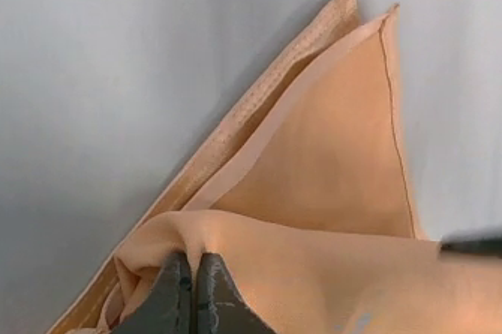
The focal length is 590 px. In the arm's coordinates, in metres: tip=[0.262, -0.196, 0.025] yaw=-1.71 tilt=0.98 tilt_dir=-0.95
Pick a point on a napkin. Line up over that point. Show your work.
Napkin: at (324, 156)
Where the gripper would land: (159, 247)
Gap right in the picture ≈ 0.091 m
Gap up in the picture ≈ 0.009 m
Picture right, in the arm's axes = (cos(yaw), sin(yaw)) = (cos(-1.71), sin(-1.71)) = (-0.139, -0.990)
Picture up, in the arm's axes = (-sin(yaw), cos(yaw)) = (0.990, -0.139)
Move = gap right * picture right + gap up * picture up = 0.091 * (-0.139, -0.990) + 0.009 * (0.990, -0.139) = (-0.004, -0.091) m
New position = tip + move = (0.262, -0.196) + (-0.004, -0.091) = (0.258, -0.287) m
Length of the move = sqrt((-0.004)^2 + (-0.091)^2) = 0.091 m
Lined up before the move (within 0.02 m)? 0.091 >= 0.02, so no
